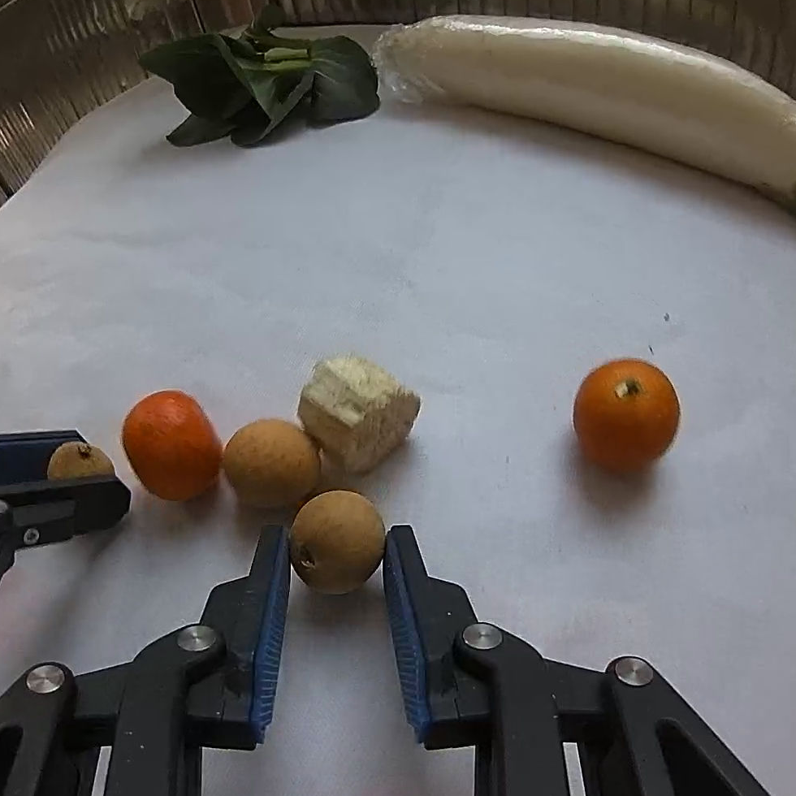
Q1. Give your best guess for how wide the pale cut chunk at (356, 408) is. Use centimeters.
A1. ~3.2 cm

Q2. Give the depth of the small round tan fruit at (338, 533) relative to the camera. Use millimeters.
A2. ~115 mm

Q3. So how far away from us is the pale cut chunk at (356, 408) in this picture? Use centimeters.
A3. ~13.2 cm

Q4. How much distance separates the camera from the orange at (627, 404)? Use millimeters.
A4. ~114 mm

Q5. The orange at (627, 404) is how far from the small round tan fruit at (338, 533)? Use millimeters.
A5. ~82 mm

